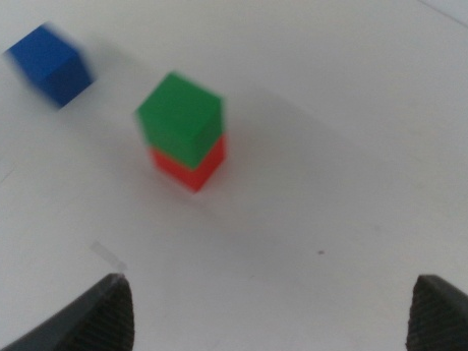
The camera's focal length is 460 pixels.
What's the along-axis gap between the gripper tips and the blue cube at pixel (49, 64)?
34.1 centimetres.
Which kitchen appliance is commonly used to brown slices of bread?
a toaster
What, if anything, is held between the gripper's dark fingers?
nothing
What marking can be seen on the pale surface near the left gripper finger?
a short grey diagonal streak
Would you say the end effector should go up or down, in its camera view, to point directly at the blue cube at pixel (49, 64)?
Up.
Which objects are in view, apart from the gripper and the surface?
a blue, a green and a red block
